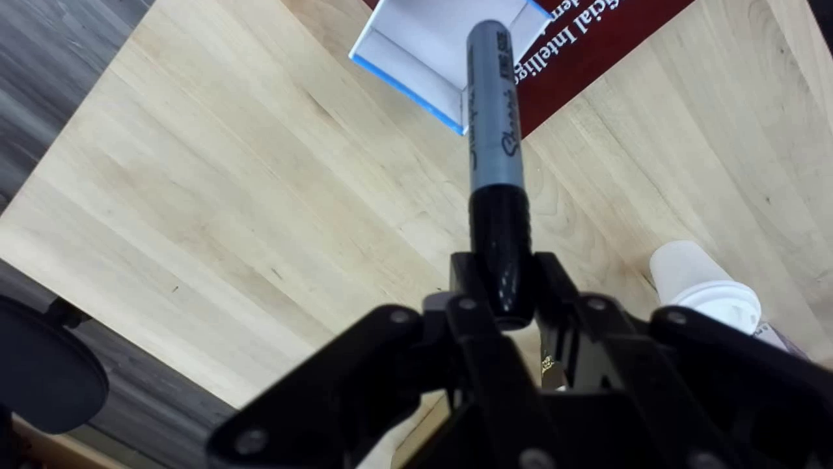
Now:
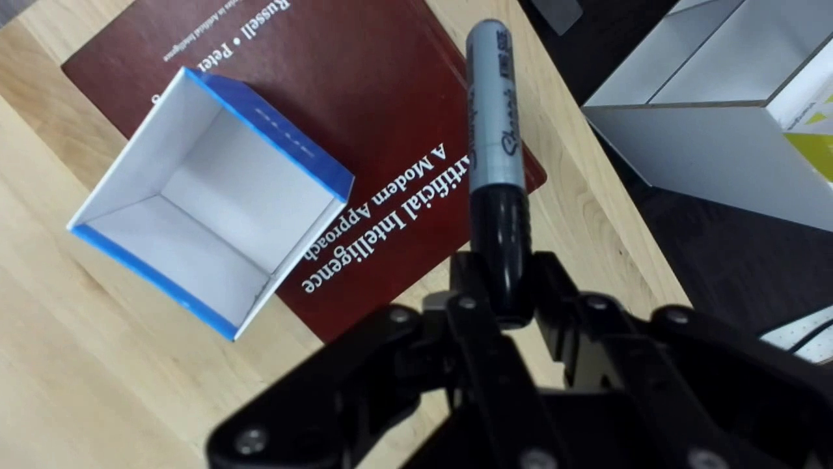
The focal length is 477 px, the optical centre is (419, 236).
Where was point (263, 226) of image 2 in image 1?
[455, 50]
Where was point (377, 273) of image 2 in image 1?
[548, 84]
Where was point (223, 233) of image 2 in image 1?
[423, 59]
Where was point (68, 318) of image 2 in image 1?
[305, 137]
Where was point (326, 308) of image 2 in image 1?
hidden
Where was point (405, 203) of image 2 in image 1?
[576, 18]
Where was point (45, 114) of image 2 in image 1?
out of view
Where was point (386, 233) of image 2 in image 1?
[559, 48]
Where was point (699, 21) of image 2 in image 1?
out of view
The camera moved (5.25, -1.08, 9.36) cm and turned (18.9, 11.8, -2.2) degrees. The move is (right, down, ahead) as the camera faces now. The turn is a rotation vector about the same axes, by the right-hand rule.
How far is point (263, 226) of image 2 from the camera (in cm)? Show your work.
In image 1: (455, 50)
Lens distortion: small
With the camera's turn undone = (455, 50) rotated by (-18.9, -11.8, 2.2) degrees = (360, 216)
Disparity in x = 360 - 263 = 97 px
Pixels from centre = 360 - 419 = -59 px
Depth = (focal length · move right - pixels from centre · move ahead) / disparity = (477 · 5.25 - (-59) · 9.36) / 97 = (2504.25 - (-552.24)) / 97 = 3056.49 / 97 = 31.5 cm
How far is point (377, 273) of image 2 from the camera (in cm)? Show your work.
In image 1: (548, 84)
Lens distortion: small
With the camera's turn undone = (548, 84) rotated by (-18.9, -11.8, 2.2) degrees = (445, 252)
Disparity in x = 445 - 377 = 68 px
Pixels from centre = 445 - 419 = 26 px
Depth = (focal length · move right - pixels from centre · move ahead) / disparity = (477 · 5.25 - 26 · 9.36) / 68 = (2504.25 - 243.36) / 68 = 2260.89 / 68 = 33.2 cm
